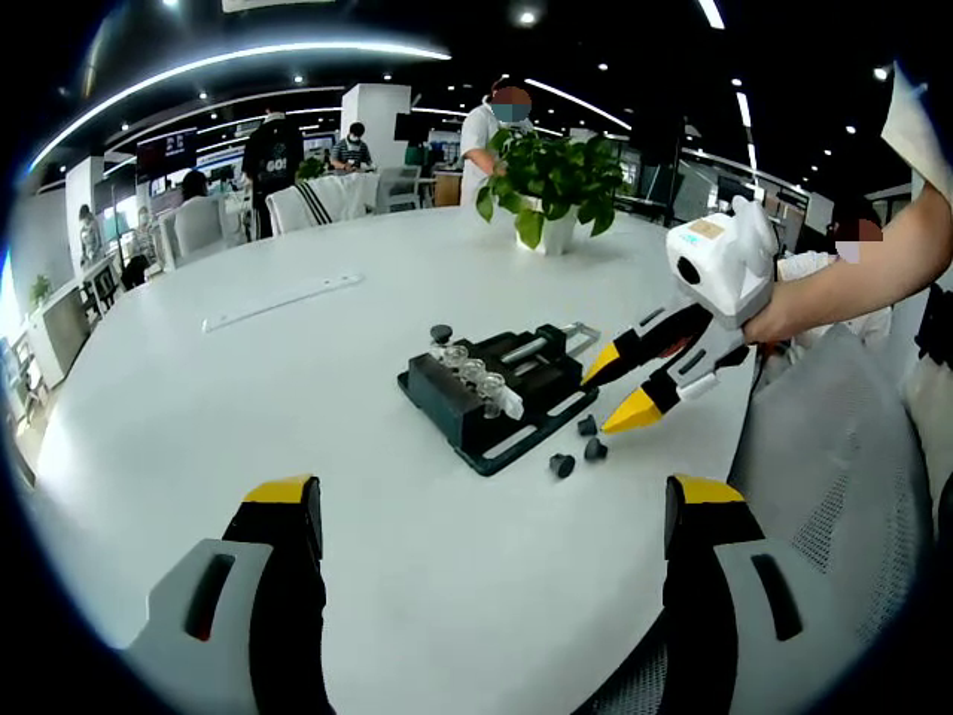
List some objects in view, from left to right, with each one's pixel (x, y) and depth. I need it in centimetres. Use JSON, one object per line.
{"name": "white plastic strip", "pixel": [306, 291], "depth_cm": 46.8}
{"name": "green potted plant", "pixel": [313, 167], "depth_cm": 235.8}
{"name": "white chair", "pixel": [398, 186], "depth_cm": 278.0}
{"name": "black monitor", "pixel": [414, 128], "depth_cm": 308.8}
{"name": "black rubber stopper", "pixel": [440, 335], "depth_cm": 25.9}
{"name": "green potted plant", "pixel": [548, 186], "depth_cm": 59.8}
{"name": "black rubber stopper", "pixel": [562, 465], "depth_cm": 21.2}
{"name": "black rubber stopper", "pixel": [587, 426], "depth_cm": 25.1}
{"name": "black rubber stopper", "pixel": [594, 450], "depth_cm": 22.4}
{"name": "black monitor", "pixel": [728, 186], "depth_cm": 314.0}

